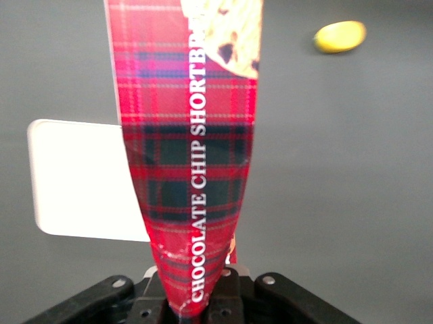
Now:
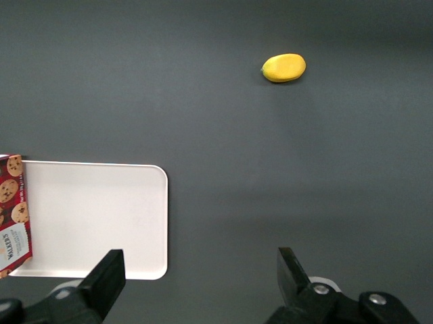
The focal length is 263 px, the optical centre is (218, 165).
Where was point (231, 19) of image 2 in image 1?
out of view
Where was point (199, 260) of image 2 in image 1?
hidden
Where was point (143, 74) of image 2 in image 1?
hidden
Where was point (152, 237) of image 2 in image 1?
hidden
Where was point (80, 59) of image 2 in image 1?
hidden
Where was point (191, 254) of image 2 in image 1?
hidden
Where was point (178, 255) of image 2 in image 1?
hidden
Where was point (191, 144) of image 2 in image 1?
hidden
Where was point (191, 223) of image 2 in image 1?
hidden
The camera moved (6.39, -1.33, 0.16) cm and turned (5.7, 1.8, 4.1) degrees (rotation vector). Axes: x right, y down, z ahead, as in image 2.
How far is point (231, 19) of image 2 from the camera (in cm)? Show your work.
Same point in image 1: out of view, so can't triangulate
Depth ≈ 52.0 cm
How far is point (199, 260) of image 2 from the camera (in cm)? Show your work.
Same point in image 1: hidden, so can't triangulate
Depth ≈ 59.1 cm
